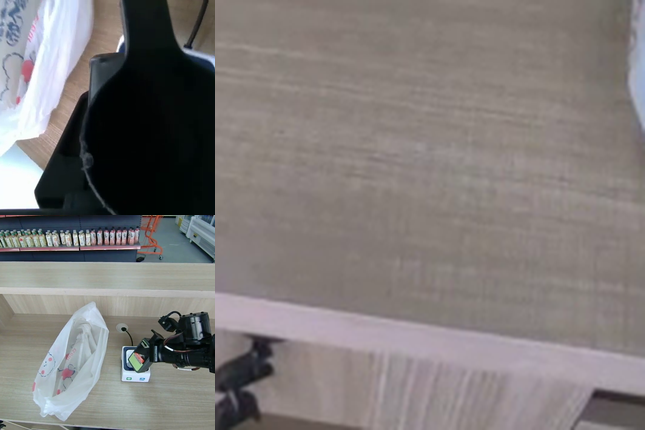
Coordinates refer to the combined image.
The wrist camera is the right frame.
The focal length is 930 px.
Q1. For this image, determine the depth of the small dark handle at pixel 233,379. No need to be exact. Tell me briefly.
A1. Estimated at 14 inches.

Q2. Distance from camera: which is greater, point 298,303 or point 566,7? Tell me briefly.
A2. Point 566,7 is more distant.

Q3. If I'm looking through this camera, how far away is point 461,92? No need to be exact. Tell me briefly.
A3. That's 16 inches.

Q4. Estimate how far from the lens point 555,140 is. No need to be exact. Tell me briefly.
A4. About 15 inches.

Q5. depth of point 643,29
No need to be exact. Tell me briefly.
A5. 14 inches or so.

Q6. Report the depth value at point 287,72. No need to be exact. Tell me briefly.
A6. 16 inches, roughly.

Q7. What's the distance from my viewpoint to point 501,257? No need to be exact. Tell me briefly.
A7. Point 501,257 sits about 14 inches away.

